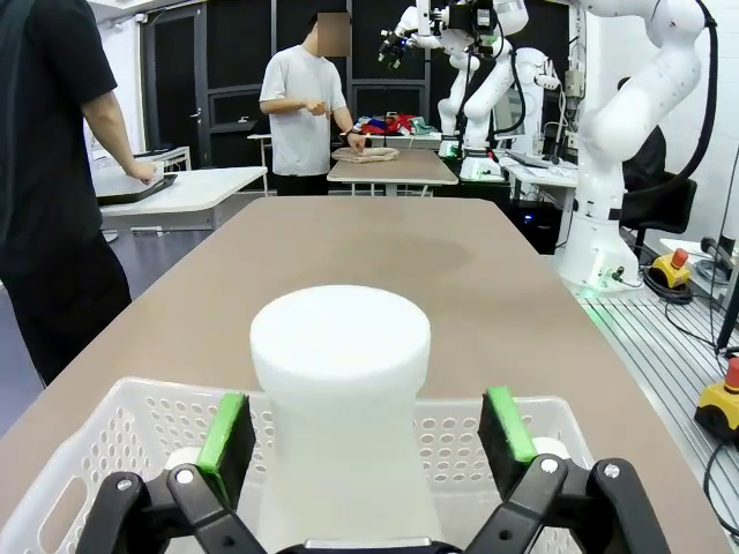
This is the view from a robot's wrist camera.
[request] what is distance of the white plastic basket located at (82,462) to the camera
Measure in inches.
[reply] 7.2 in
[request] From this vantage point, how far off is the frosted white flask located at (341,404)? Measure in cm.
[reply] 9.6 cm
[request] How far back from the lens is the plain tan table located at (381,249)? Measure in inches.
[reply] 26.6 in
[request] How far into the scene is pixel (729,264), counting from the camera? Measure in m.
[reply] 0.763 m
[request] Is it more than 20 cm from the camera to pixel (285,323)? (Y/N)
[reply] N
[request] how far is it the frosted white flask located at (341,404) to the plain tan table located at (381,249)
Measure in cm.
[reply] 58.6 cm
